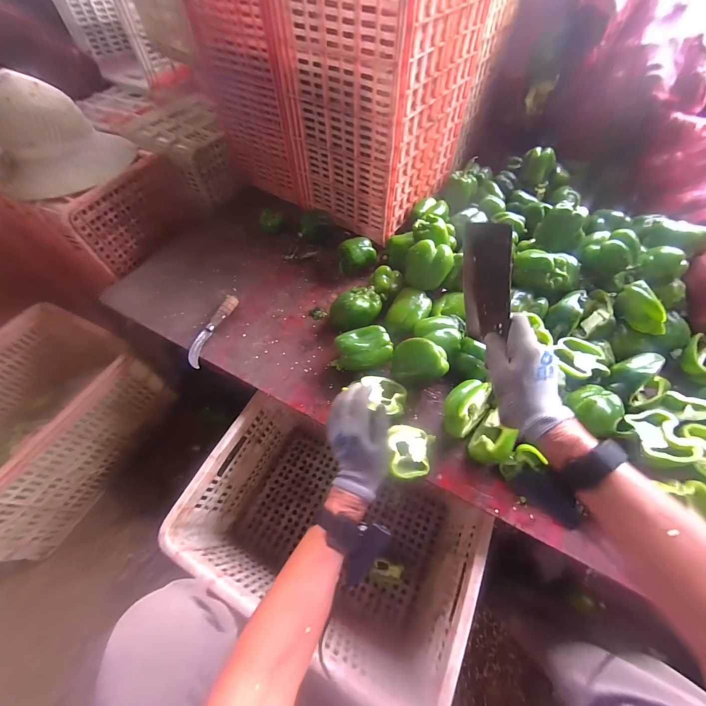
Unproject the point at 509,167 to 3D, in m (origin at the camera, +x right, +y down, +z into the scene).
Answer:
(0.550, -0.654, 1.042)

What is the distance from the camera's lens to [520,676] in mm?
660

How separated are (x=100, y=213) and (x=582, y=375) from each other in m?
1.36

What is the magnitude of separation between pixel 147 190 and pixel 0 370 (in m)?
1.22

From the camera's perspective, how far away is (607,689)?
1.327 feet

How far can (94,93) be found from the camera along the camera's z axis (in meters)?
1.47

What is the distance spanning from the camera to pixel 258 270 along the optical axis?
84.4cm

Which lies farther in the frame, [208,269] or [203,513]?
[208,269]

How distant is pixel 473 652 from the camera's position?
0.68m

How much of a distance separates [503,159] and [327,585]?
1.33 metres

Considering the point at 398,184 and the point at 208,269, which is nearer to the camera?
the point at 398,184

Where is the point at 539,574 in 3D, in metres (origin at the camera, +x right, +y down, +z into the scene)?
(0.453, 0.538, 0.720)

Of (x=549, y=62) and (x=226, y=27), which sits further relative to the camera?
(x=549, y=62)

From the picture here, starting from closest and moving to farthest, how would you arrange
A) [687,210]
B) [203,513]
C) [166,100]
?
[203,513] → [687,210] → [166,100]

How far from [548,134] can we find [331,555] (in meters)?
1.41

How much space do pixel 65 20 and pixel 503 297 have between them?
2.50 meters

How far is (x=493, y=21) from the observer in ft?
2.54

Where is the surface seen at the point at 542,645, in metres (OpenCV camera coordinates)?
(0.341, 0.528, 0.534)

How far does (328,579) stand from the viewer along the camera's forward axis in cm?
35.2

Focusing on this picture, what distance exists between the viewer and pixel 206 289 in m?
0.81

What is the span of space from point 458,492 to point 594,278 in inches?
23.27

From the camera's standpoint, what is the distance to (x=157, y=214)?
1.07 metres

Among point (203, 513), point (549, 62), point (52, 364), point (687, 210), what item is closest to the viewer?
point (203, 513)
